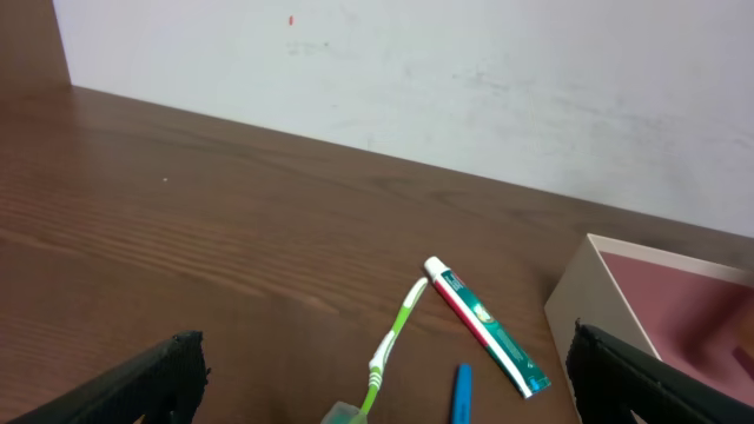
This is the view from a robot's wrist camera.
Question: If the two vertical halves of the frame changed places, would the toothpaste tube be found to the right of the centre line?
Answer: no

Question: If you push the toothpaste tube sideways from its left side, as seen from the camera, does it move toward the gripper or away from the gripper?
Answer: away from the gripper

